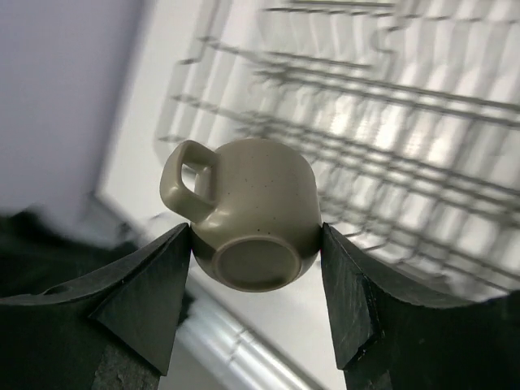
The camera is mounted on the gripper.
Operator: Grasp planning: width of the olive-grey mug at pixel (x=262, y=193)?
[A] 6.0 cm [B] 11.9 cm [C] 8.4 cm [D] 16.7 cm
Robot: A
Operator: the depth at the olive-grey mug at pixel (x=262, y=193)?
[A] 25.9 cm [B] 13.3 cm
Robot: B
